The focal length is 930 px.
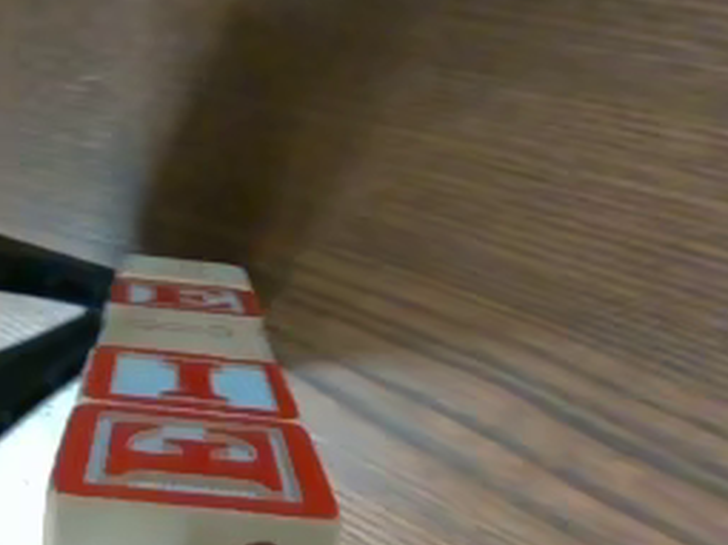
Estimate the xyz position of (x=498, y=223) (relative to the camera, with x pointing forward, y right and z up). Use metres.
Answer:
(0.202, 0.027, 0.010)

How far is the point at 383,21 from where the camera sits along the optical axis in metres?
0.212

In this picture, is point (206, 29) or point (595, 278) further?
point (206, 29)

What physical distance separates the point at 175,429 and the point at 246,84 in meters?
0.138

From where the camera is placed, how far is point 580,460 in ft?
0.643

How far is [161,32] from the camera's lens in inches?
9.58

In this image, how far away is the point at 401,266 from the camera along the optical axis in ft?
0.699

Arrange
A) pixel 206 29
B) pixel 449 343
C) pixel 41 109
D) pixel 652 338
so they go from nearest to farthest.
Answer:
1. pixel 652 338
2. pixel 449 343
3. pixel 206 29
4. pixel 41 109

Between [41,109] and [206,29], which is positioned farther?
[41,109]

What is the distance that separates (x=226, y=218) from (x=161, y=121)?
0.034 meters

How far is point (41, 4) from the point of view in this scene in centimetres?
26.5

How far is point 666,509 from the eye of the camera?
18.8 cm

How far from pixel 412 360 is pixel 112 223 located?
98 mm

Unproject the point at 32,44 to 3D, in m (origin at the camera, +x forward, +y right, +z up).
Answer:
(0.267, -0.097, 0.068)

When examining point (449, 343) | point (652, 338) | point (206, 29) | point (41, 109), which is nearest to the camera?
point (652, 338)

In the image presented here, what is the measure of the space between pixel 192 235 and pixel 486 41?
8.8 cm

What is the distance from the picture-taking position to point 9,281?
204 mm

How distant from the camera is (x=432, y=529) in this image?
21.3 centimetres

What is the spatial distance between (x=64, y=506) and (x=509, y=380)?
0.131m

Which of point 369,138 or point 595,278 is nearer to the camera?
point 595,278

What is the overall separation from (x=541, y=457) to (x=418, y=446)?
1.10 inches

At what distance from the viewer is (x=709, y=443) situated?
0.184 meters

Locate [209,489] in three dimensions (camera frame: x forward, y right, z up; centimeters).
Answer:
(9.4, -1.6, -2.2)
